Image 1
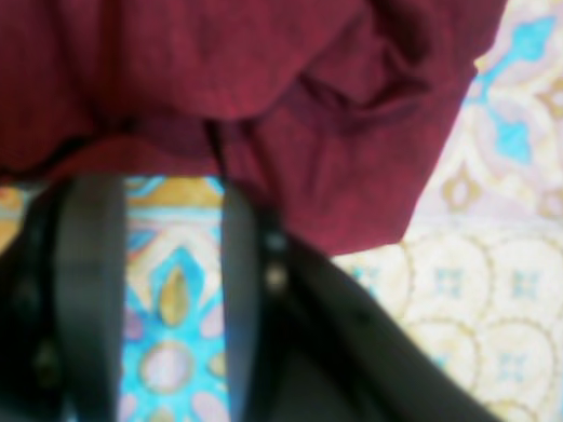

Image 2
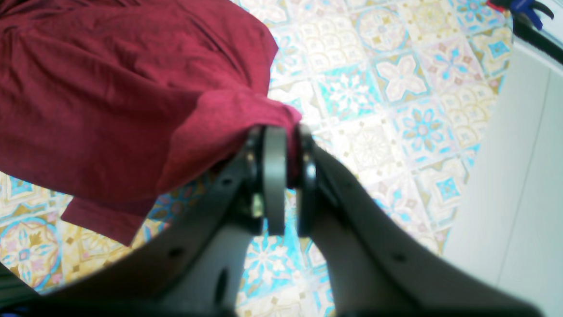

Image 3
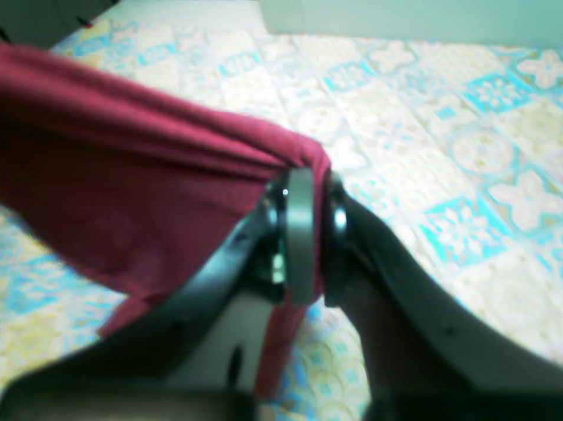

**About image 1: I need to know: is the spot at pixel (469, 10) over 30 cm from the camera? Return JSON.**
{"estimate": false}

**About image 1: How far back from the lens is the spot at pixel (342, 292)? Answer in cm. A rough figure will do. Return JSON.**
{"estimate_cm": 9}

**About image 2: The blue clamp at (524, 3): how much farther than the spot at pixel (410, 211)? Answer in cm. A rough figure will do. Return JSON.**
{"estimate_cm": 9}

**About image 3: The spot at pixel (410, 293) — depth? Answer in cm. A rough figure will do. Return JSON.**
{"estimate_cm": 6}

